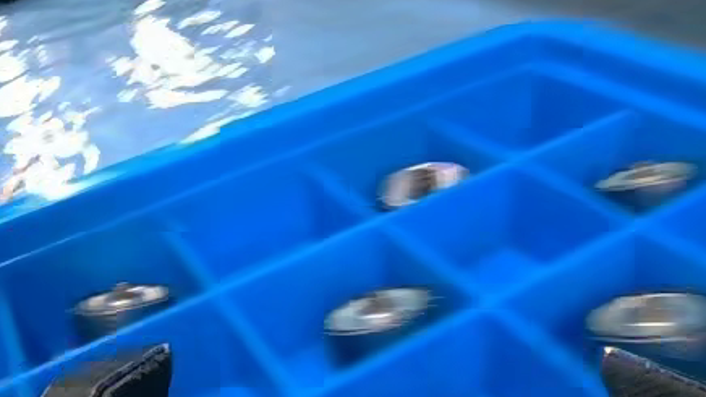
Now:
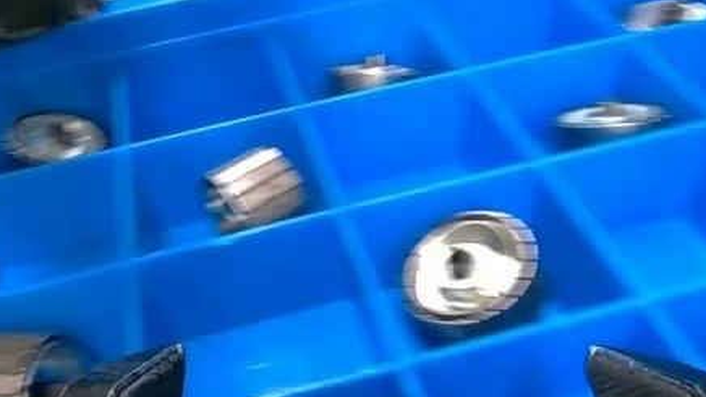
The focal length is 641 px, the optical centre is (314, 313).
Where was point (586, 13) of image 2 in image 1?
[340, 195]
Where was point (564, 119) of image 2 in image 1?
[332, 323]
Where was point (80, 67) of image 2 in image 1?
out of view
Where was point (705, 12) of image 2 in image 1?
[455, 172]
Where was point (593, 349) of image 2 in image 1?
on the gripper
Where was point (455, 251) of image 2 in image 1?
out of view
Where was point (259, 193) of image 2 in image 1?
out of view
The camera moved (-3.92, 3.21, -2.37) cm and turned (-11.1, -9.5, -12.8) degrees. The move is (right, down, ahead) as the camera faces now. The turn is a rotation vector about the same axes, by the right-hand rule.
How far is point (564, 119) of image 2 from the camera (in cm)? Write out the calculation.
Same point in image 1: (332, 323)
Lens distortion: small
Corrected for the turn = (332, 323) rotated by (11.1, 9.5, 12.8) degrees = (452, 213)
Disparity in x = 452 − 564 = -112 px
Pixels from centre = 452 − 314 = 138 px
Depth = (focal length × move right − pixels from centre × move ahead) ÷ disparity = (641 × (-3.92) − 138 × (-2.37)) ÷ (-112) = (-2512.72 − (-327.06)) ÷ (-112) = -2185.66 ÷ (-112) = 19.5 cm
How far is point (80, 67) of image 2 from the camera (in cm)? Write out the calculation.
Same point in image 1: out of view, so can't triangulate
Estimated depth ≈ 19.9 cm
